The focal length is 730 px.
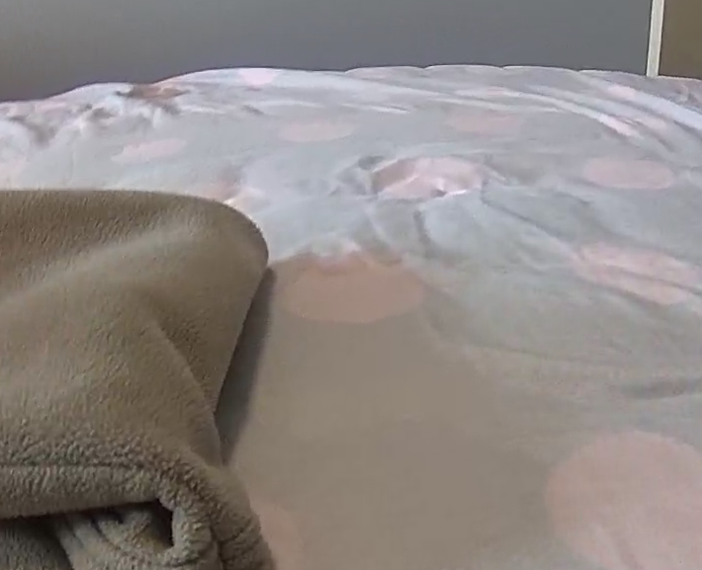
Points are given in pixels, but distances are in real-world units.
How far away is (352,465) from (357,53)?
1.58m

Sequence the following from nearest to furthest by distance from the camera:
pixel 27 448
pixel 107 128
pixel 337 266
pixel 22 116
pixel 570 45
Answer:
pixel 27 448, pixel 337 266, pixel 107 128, pixel 22 116, pixel 570 45

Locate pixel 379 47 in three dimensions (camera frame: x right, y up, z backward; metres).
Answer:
(0.058, 0.567, -1.697)

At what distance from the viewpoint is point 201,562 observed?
179 millimetres

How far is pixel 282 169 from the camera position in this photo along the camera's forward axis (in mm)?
548

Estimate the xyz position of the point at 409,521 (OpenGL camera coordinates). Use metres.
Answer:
(0.018, -0.073, -0.220)

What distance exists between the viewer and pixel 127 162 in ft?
1.98

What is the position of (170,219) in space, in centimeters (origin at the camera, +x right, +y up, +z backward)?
(-8.3, 3.2, -33.6)

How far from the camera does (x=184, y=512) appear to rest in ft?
0.60

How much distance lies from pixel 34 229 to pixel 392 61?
1.51 m

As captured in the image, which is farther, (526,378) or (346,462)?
(526,378)

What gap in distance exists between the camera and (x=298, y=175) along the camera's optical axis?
52.8cm

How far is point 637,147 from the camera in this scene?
0.59m

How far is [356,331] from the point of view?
0.33 meters

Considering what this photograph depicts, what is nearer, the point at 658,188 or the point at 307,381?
the point at 307,381

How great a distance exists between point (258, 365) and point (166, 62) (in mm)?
1537

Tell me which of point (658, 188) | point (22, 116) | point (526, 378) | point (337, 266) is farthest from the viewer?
point (22, 116)

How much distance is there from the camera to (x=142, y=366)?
0.721 ft

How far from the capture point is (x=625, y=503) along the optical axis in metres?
0.22

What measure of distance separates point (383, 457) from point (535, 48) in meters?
1.63

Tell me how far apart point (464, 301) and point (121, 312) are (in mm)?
167

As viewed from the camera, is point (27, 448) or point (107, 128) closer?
point (27, 448)

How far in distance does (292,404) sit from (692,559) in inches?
6.13
